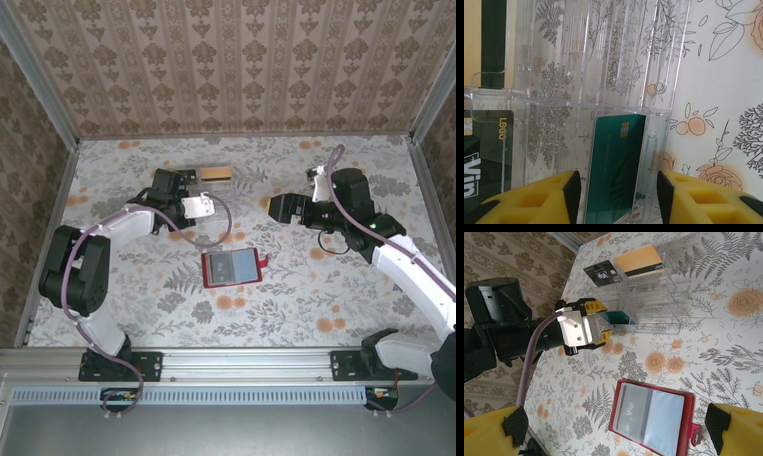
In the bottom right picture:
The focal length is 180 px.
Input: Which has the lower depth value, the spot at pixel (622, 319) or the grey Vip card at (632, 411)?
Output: the grey Vip card at (632, 411)
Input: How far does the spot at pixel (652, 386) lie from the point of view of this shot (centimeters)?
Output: 33.8 centimetres
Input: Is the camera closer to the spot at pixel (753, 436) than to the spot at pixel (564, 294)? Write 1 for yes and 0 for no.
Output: 1
